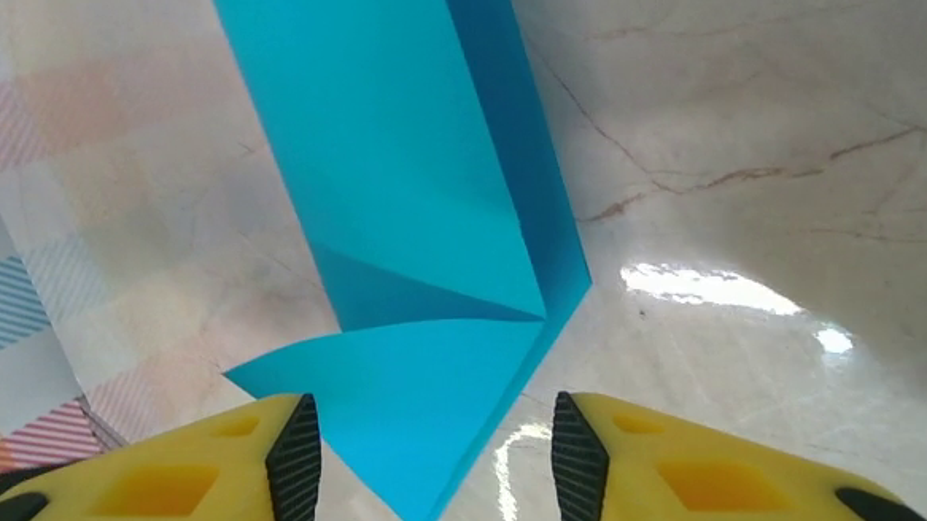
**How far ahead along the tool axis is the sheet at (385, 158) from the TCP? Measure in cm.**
About 6.4 centimeters.

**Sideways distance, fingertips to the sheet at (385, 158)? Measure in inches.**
0.4 inches to the left to line up with the sheet at (385, 158).

